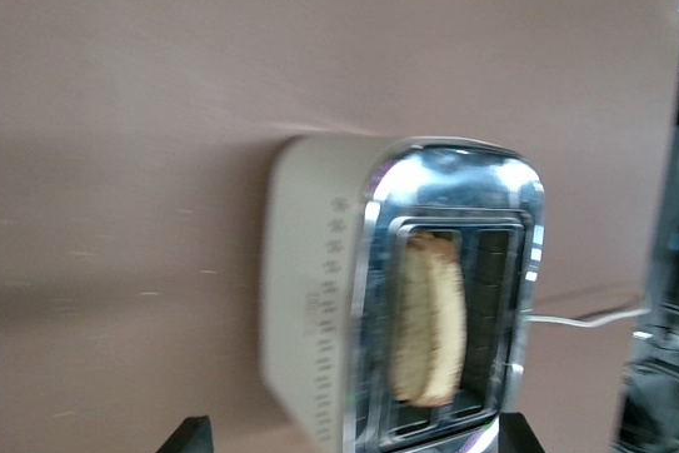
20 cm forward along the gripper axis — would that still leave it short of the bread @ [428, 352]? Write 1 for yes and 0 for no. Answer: 0
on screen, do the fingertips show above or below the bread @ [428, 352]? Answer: below
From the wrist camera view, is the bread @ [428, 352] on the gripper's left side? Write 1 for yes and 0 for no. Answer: 0
